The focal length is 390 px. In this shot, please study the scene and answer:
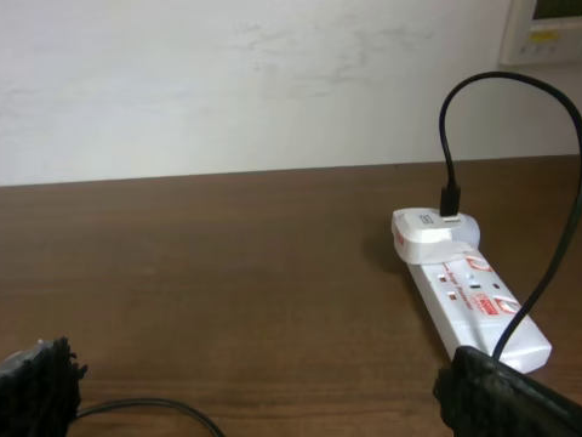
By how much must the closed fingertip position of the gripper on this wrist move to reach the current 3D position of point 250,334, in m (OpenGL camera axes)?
(-0.028, -0.063, -0.234)

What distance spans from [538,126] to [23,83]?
767 mm

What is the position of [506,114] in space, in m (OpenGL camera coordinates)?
(0.320, 0.155, -0.609)

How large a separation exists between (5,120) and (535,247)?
28.34 inches

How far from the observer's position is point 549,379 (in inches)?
11.40

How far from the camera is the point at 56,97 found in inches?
21.52

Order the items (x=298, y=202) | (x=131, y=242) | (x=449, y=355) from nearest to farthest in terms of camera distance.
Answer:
(x=449, y=355) < (x=131, y=242) < (x=298, y=202)

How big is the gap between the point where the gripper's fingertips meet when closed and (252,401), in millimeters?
203

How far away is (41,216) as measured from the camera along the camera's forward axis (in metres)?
0.518

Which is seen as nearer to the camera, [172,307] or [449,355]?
[449,355]

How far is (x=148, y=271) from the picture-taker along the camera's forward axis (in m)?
0.407

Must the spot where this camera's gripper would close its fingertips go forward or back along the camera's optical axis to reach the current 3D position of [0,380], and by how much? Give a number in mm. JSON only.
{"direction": "back", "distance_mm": 28}

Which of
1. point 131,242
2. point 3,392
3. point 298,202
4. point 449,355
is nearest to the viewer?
point 3,392

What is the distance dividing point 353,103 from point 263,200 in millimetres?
198

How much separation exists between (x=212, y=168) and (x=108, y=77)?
198 mm

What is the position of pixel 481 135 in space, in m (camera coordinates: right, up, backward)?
(0.292, 0.128, -0.623)

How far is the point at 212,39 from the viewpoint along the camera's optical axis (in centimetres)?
52.6

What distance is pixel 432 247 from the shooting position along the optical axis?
0.356 metres

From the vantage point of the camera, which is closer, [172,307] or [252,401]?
[252,401]

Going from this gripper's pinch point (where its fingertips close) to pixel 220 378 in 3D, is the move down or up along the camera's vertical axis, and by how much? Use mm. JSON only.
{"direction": "down", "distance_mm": 85}

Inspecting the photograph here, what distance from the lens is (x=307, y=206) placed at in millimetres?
522

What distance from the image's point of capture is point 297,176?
0.605m

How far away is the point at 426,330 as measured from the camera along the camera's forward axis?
33.0cm

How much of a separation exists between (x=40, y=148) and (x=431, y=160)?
0.613m

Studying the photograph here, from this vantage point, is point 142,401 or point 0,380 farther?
point 142,401

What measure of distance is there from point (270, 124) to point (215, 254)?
0.247 m

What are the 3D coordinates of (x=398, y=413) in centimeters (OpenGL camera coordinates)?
(7.1, -13.0, -26.7)
